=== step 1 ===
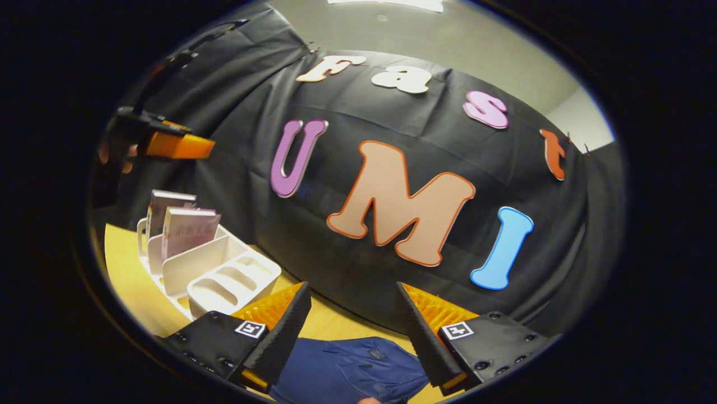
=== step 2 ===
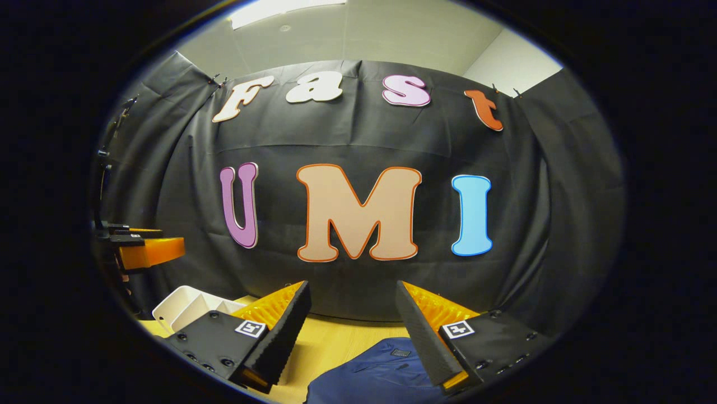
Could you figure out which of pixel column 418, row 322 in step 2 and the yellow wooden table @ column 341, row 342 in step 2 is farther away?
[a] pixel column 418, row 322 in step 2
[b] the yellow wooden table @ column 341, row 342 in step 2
b
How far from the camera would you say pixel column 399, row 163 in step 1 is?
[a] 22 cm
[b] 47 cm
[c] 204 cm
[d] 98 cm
b
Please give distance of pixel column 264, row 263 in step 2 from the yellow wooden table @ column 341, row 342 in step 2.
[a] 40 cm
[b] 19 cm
a
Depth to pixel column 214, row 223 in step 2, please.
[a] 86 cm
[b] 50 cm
b
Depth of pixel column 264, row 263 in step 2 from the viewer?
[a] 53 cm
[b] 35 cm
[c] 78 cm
a
